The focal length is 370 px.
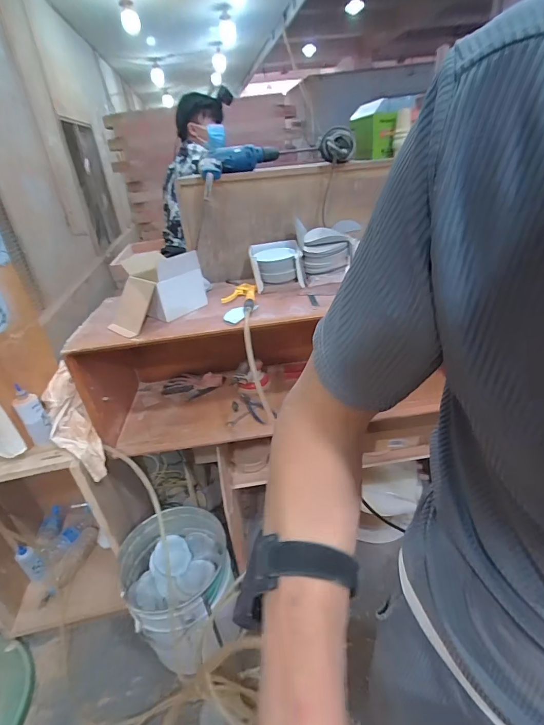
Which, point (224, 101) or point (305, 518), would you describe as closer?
point (305, 518)

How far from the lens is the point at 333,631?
23.5 cm

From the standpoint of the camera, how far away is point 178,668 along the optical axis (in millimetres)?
1021

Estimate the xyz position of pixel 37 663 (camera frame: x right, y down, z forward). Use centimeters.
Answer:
(-71.8, 92.2, 114.7)

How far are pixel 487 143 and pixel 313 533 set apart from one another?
243 millimetres

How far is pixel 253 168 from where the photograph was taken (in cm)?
111.2

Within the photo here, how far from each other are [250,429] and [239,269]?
508 mm

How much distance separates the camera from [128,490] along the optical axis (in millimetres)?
1181

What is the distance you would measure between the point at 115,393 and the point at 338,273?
0.717 m

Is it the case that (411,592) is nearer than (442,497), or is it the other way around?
(442,497)

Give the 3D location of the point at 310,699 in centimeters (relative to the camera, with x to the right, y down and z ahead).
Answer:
(2.1, 18.8, 20.9)

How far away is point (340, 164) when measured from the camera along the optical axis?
1027 millimetres

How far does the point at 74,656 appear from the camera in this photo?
1.154 m

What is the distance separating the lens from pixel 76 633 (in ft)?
3.919

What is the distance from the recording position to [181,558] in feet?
3.770

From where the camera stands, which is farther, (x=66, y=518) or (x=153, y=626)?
(x=66, y=518)

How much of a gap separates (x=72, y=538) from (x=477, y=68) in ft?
5.275

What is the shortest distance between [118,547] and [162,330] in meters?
0.635

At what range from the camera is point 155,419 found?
1119 mm

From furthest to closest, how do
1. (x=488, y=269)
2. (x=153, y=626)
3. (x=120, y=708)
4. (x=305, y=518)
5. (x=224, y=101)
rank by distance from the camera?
1. (x=224, y=101)
2. (x=120, y=708)
3. (x=153, y=626)
4. (x=305, y=518)
5. (x=488, y=269)

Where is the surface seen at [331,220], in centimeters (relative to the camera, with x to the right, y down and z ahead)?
(18.7, -44.6, 117.2)

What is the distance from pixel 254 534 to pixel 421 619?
1111 mm

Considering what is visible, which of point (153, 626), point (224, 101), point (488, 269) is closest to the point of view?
point (488, 269)
